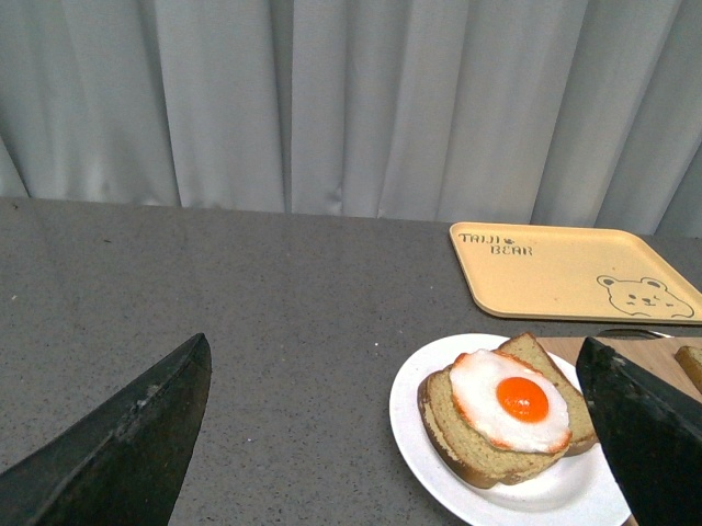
The end effector points straight at the plate at pixel x=438, y=476 after shifting 5.7 centimeters to the right and 23.5 centimeters down.
The gripper's remaining advance to be level with the plate at pixel x=438, y=476 is 12.9 centimeters.
